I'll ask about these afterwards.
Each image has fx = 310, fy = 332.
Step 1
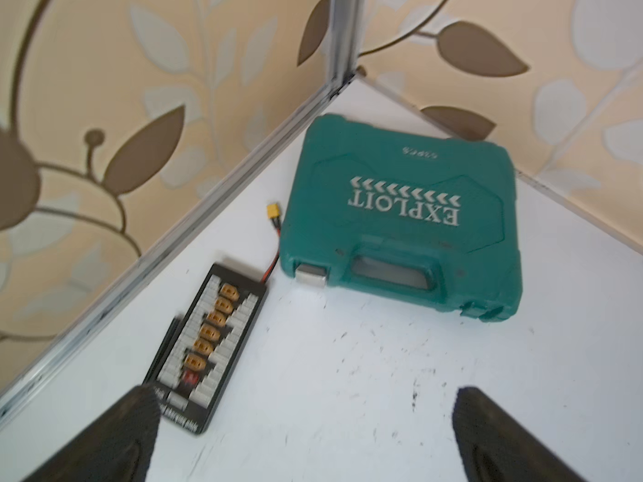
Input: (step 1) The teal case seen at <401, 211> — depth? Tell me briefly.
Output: Roughly 327mm.
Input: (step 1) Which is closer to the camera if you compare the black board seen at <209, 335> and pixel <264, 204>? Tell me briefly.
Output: I'd say the black board seen at <209, 335>.
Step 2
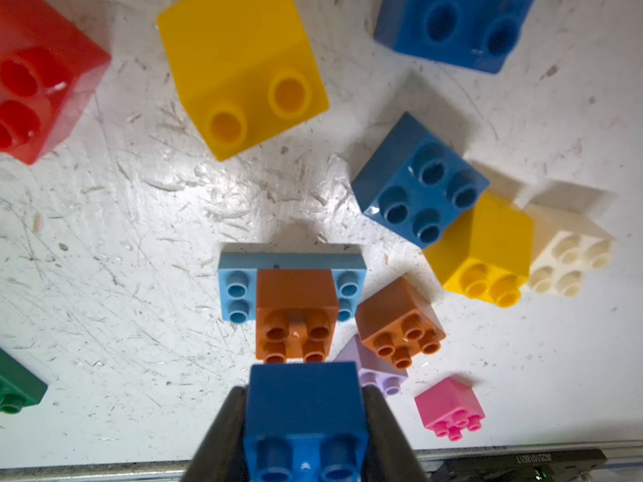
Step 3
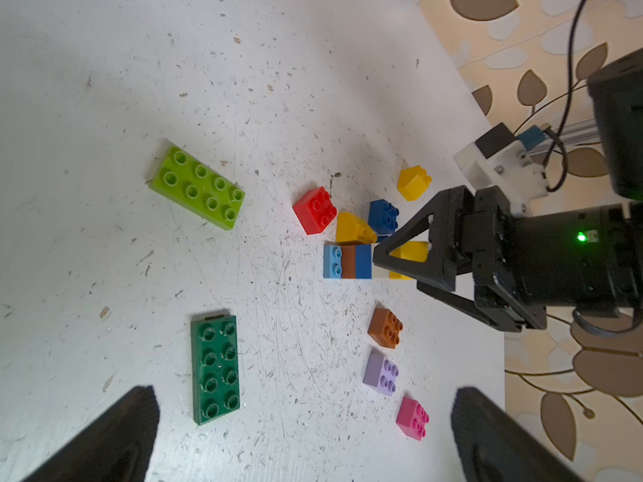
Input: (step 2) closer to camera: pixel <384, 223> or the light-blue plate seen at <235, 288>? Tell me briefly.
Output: Pixel <384, 223> is closest.
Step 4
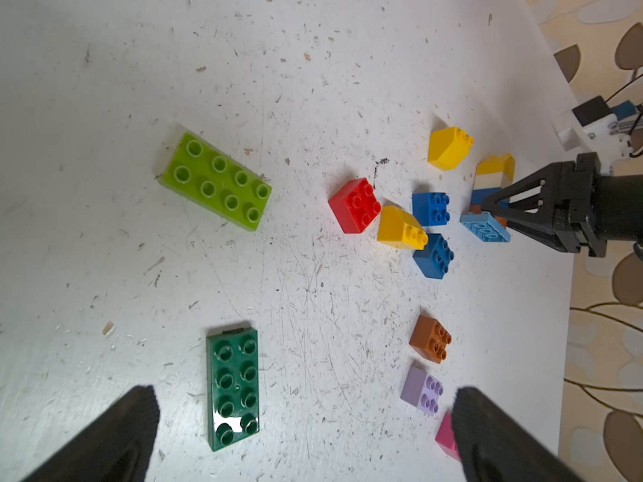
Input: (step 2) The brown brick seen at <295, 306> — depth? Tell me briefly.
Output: Its depth is about 114mm.
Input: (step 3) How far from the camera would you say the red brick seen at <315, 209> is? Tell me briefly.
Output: About 283mm.
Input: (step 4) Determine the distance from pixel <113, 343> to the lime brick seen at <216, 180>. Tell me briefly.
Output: 100mm or so.
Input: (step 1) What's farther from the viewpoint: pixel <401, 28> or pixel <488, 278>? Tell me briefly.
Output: It's pixel <401, 28>.
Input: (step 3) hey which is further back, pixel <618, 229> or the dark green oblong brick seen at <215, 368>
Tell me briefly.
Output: The dark green oblong brick seen at <215, 368> is deeper.
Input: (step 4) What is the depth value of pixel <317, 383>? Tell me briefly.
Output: About 247mm.
